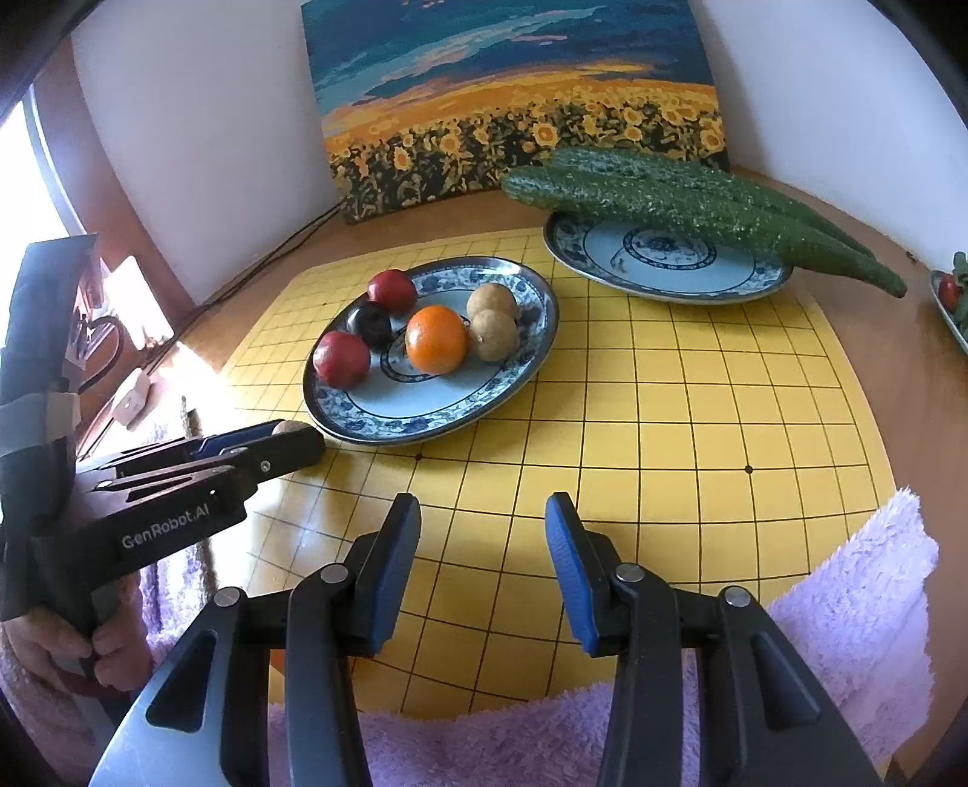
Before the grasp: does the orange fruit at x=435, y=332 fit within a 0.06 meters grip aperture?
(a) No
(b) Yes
b

